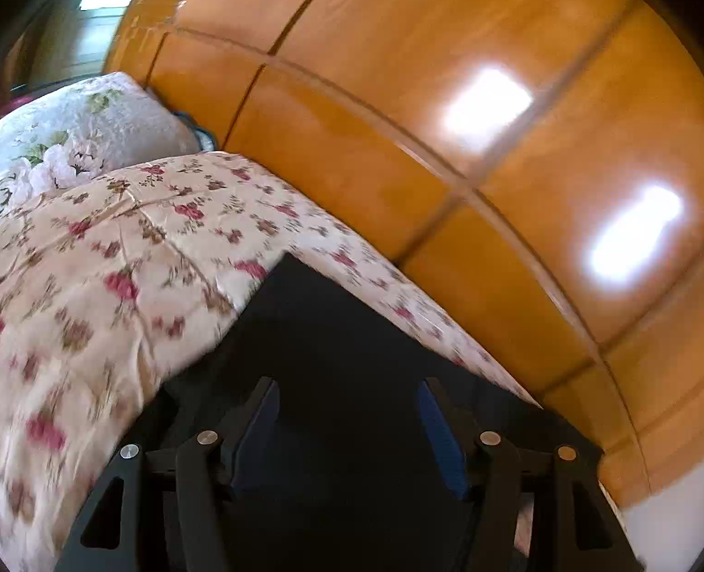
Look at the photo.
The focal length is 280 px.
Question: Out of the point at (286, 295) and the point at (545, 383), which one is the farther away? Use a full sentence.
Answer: Looking at the point at (286, 295) and the point at (545, 383), the one further back is the point at (545, 383).

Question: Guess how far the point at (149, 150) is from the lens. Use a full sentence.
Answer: The distance between the camera and the point at (149, 150) comes out to 31.8 centimeters.

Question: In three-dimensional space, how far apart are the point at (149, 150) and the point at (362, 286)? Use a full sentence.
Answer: As the crow flies, the point at (149, 150) to the point at (362, 286) is 39.0 centimeters.

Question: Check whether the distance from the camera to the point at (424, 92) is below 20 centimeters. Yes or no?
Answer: No

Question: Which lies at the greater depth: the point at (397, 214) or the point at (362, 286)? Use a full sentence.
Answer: Of the two, the point at (397, 214) and the point at (362, 286), the farther is the point at (397, 214).

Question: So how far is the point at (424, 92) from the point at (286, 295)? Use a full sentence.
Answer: distance from the point at (424, 92) to the point at (286, 295) is roughly 32.2 centimeters

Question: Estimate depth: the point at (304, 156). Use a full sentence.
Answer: The camera depth at the point at (304, 156) is 41.3 centimeters.

